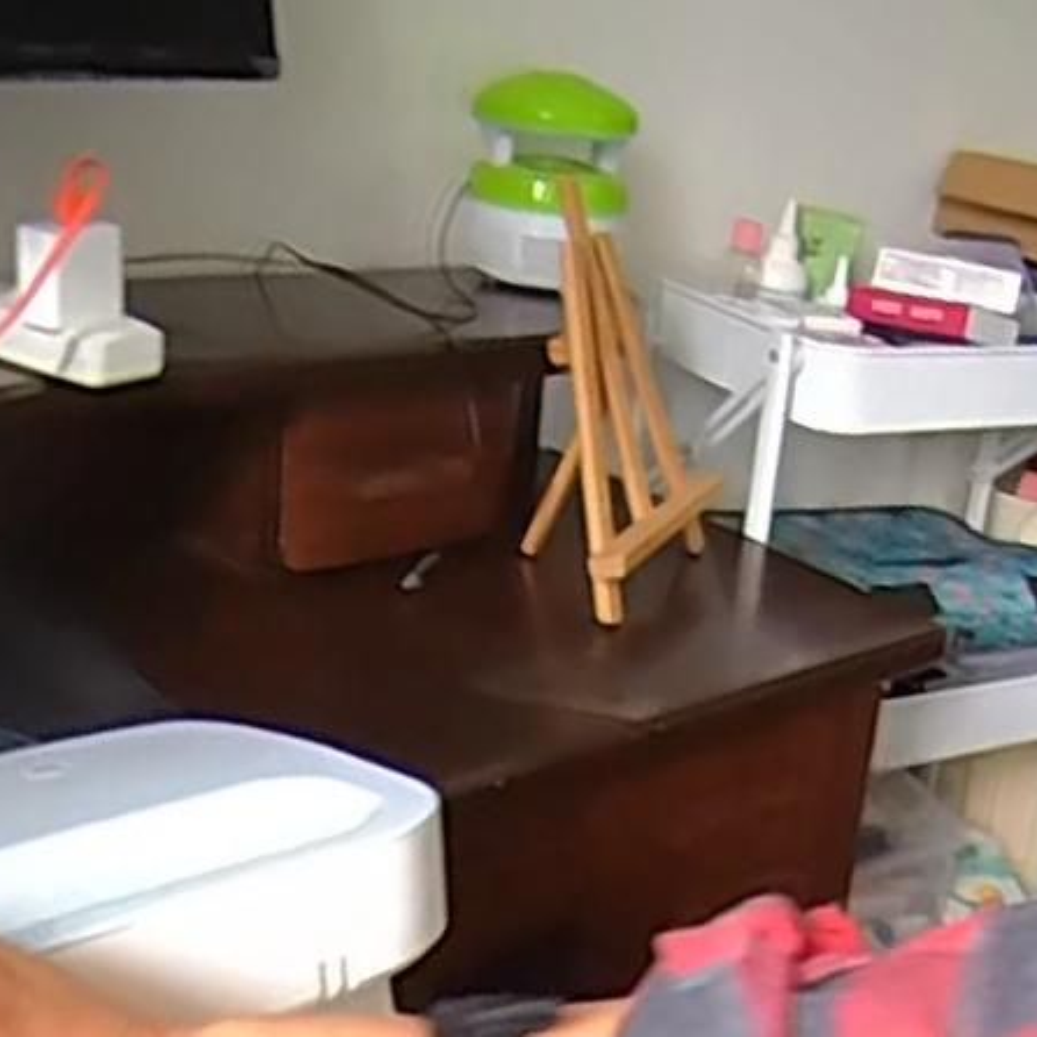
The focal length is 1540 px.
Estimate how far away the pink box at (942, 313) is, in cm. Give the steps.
Edge pixels: (847, 302), (1018, 335)
Actual size ~ 15.1 cm
Apparent size = sqrt((1018 - 847)**2 + (335 - 302)**2) = 174 px
Depth = focal length * actual size / apparent size = 1540 * 15.1 / 174 = 133.6 cm
